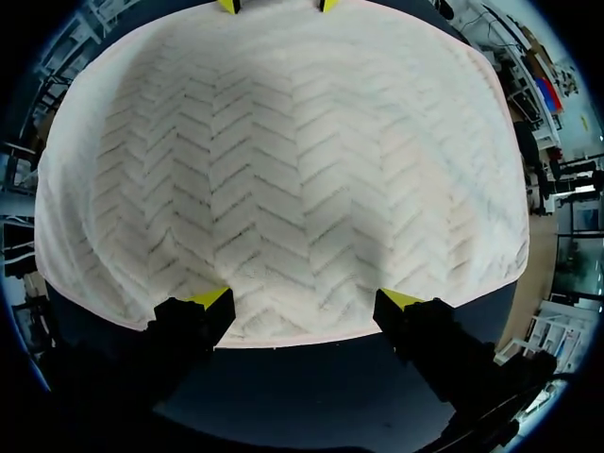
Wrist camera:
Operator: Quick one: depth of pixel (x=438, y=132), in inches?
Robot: 4.9 in.
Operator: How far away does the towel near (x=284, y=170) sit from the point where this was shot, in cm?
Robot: Looks like 11.4 cm.
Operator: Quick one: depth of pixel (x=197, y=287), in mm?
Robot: 106 mm.
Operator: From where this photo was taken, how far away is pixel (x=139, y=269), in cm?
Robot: The camera is 10.4 cm from pixel (x=139, y=269).
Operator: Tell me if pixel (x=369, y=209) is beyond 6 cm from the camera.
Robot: yes
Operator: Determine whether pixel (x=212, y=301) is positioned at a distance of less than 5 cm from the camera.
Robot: no
